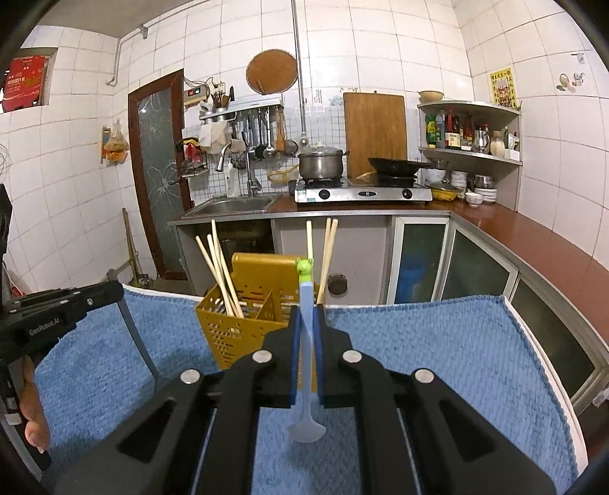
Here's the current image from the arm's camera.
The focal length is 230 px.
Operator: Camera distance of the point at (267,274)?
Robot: Around 30.6 centimetres.
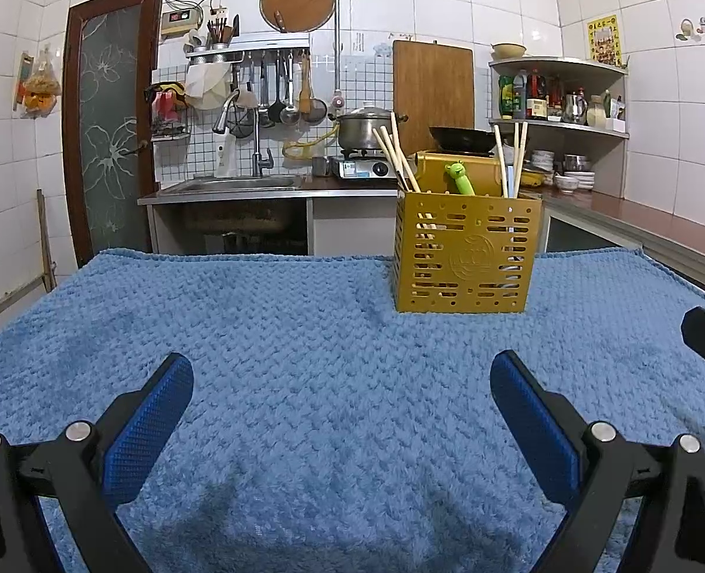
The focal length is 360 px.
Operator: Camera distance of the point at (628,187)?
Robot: Around 132.2 centimetres.
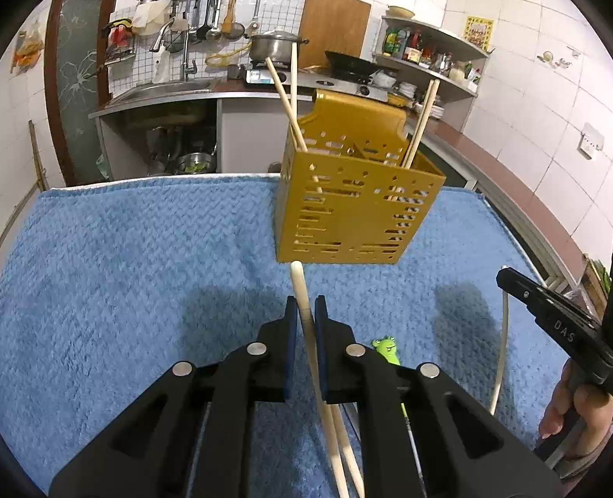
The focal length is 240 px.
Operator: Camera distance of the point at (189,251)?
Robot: Around 24.2 centimetres.
